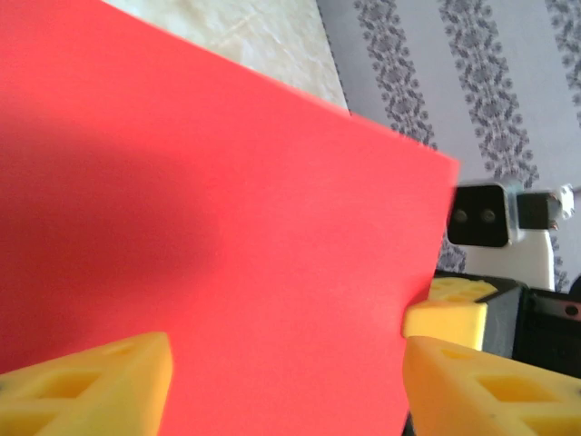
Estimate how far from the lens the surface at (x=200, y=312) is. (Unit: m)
About 0.114 meters

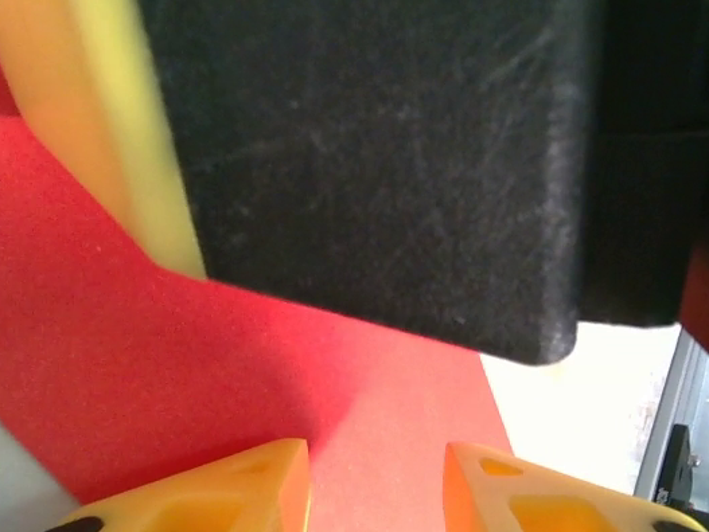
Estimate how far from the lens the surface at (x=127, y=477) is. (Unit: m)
About 0.079 meters

